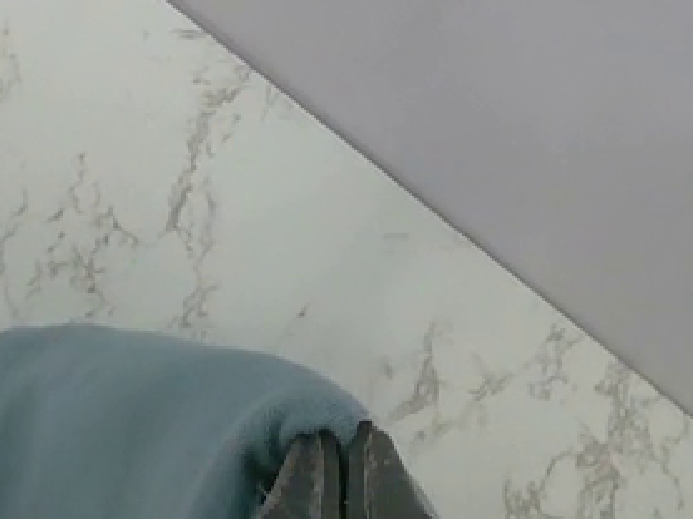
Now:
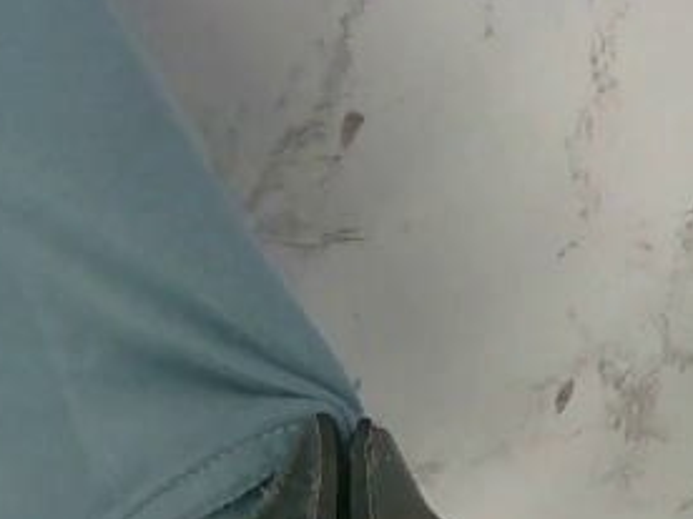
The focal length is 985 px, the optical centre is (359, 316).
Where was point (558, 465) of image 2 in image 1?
out of view
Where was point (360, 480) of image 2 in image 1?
on the gripper
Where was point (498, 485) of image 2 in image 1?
out of view
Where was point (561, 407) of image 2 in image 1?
out of view
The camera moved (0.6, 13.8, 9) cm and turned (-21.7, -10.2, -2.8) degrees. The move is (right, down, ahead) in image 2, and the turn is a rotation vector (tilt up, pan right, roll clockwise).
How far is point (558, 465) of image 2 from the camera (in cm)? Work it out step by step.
Match in image 1: out of view, so can't triangulate
Estimated depth ≈ 37.6 cm
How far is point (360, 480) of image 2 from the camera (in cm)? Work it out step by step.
Match in image 1: it moves with the camera, so can't triangulate
Estimated depth ≈ 12.1 cm
